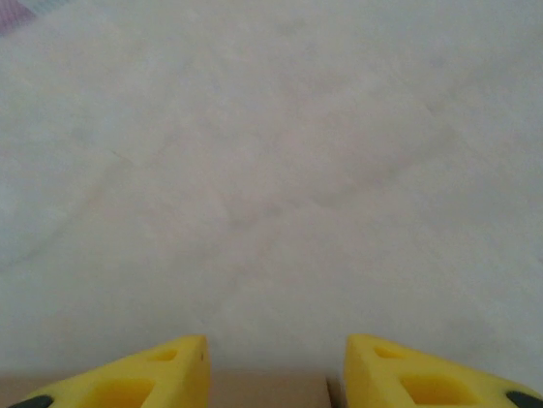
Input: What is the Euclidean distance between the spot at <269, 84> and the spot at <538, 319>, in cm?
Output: 23.2 cm
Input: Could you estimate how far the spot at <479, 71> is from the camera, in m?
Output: 0.233 m
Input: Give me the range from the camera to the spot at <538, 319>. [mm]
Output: 183 mm
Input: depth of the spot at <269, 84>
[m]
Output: 0.301 m
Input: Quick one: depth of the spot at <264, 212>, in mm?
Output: 267 mm
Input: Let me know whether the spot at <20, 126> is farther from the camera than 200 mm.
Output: Yes
